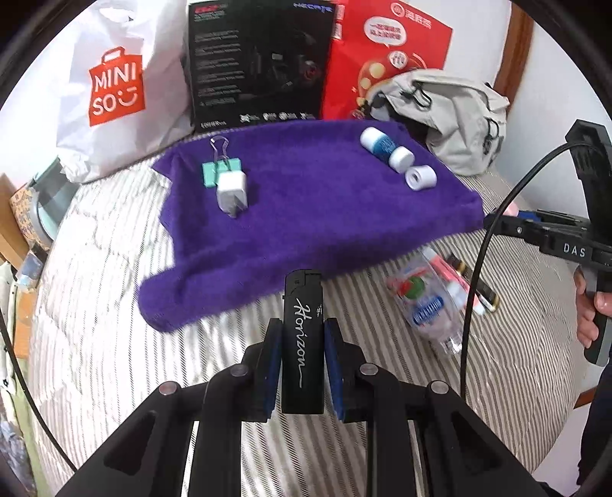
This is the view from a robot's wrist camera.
Of the spot at (449,211) and the spot at (351,180), which has the smaller depth?

It looks like the spot at (449,211) is nearer.

Of the spot at (219,338) and the spot at (248,248), which has the smaller depth?

It looks like the spot at (219,338) is nearer.

Of the spot at (295,102) and the spot at (250,204), which has the smaller depth?

It looks like the spot at (250,204) is nearer.

Now find how far the spot at (219,338) is from the spot at (449,211). [metres]

About 0.240 meters, straight-line.

Does the spot at (284,219) fall at a range of less than 0.1 meters from the camera? Yes or no?

No.

